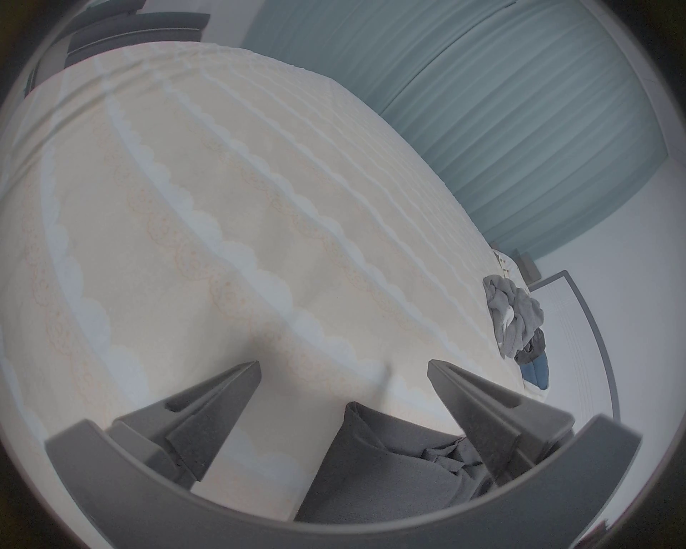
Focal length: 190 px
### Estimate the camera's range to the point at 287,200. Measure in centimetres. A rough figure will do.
Roughly 14 centimetres.

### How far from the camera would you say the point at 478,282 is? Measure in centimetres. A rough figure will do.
Roughly 39 centimetres.

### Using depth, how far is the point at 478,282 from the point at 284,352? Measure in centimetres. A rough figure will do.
Roughly 47 centimetres.

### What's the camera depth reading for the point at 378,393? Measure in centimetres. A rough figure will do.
Roughly 11 centimetres.

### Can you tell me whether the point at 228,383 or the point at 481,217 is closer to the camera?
The point at 228,383.

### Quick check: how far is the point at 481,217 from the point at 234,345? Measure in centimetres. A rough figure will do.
Roughly 167 centimetres.

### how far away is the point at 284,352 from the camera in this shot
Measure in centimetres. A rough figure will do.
Roughly 9 centimetres.

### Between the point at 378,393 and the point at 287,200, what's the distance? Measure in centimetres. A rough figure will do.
Roughly 16 centimetres.

